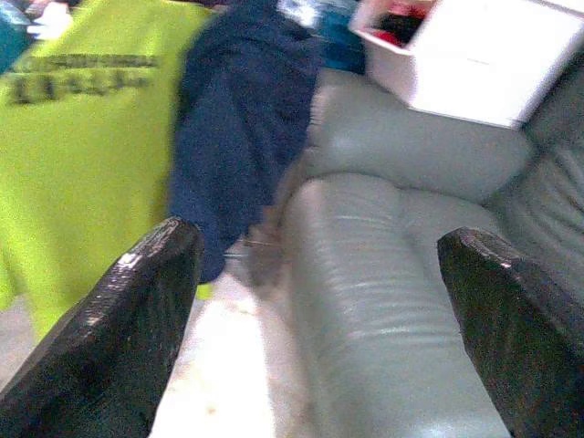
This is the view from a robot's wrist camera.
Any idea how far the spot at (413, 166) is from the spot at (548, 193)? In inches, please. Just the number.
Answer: 12.4
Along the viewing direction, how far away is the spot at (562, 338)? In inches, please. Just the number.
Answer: 2.4
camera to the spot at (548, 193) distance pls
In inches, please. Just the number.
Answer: 34.2
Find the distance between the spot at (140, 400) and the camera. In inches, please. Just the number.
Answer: 2.7
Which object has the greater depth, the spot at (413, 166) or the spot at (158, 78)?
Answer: spot at (413, 166)
